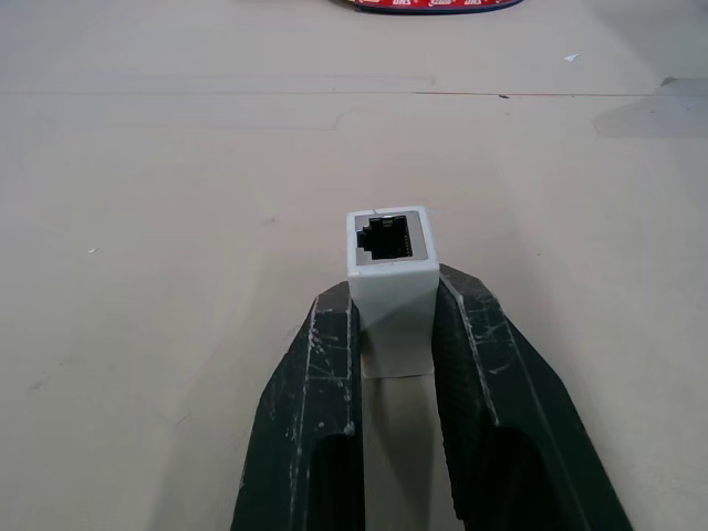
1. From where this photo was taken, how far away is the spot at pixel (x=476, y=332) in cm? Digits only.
6.9
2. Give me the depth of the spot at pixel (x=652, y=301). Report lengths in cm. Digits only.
11.5
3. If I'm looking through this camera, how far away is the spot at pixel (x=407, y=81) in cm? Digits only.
22.3
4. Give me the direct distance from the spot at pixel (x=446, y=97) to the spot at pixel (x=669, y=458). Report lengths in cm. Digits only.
17.2
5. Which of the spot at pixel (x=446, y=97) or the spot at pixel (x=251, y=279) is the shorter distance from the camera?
spot at pixel (x=251, y=279)
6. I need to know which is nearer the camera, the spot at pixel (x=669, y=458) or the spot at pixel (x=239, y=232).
spot at pixel (x=669, y=458)
